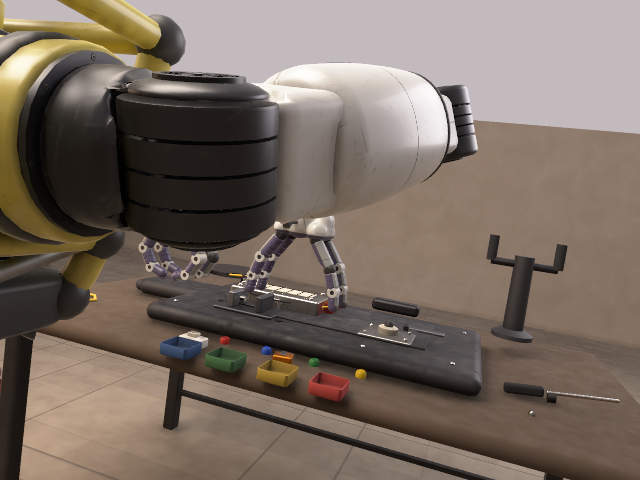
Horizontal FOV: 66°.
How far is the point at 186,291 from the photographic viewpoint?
176.2cm

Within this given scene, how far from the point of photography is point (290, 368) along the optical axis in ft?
3.956

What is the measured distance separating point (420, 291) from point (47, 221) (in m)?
6.687

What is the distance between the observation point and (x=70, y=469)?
78.55 inches

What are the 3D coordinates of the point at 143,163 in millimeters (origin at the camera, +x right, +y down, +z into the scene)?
(-125, -54, 348)

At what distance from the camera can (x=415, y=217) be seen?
6.835 m

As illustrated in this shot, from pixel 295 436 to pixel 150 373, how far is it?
1106 millimetres

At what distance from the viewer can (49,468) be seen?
1982 mm

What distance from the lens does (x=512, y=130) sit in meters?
6.422

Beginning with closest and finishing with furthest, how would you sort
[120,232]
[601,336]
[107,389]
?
[120,232] → [107,389] → [601,336]

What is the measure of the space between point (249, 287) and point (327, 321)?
0.377m

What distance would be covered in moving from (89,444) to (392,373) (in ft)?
5.348

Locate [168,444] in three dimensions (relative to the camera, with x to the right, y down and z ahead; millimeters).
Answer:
(-707, 954, 2292)

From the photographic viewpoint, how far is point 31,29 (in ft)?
1.898

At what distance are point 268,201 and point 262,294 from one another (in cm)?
128.3

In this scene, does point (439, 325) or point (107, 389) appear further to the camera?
point (107, 389)

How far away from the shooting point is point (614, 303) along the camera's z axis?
20.068 ft

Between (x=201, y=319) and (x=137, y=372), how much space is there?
1917mm

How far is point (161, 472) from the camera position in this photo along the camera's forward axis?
206.4 cm

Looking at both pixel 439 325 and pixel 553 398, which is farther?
pixel 439 325

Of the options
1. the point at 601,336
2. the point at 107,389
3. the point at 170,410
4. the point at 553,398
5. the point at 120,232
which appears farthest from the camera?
the point at 601,336

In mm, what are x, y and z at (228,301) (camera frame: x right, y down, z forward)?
(-286, 192, 1537)

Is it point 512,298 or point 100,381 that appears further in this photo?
point 100,381
